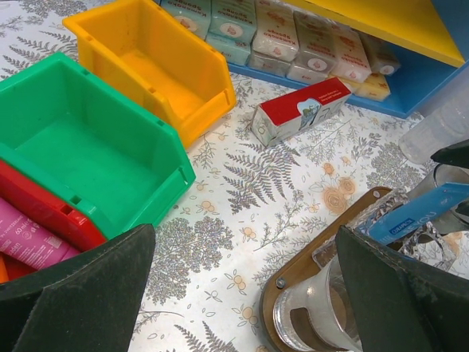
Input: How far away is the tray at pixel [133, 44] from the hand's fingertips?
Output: 40.0 cm
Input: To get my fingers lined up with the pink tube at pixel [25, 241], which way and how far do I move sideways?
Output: left by 17.8 cm
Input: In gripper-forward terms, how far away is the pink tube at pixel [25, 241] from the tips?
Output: 4.7 cm
